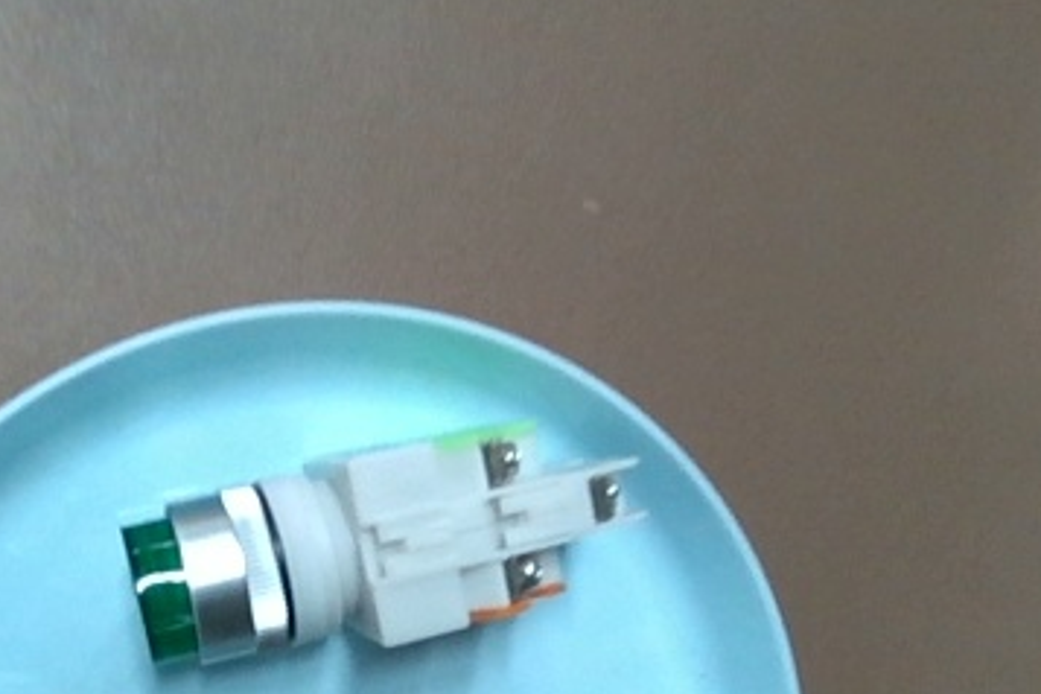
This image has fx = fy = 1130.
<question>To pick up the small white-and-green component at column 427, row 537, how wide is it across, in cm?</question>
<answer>It's about 3.0 cm across.</answer>
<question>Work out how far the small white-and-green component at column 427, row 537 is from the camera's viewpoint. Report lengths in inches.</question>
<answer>Somewhere near 6.9 in.</answer>
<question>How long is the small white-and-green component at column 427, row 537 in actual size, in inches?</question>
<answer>About 3.1 in.</answer>
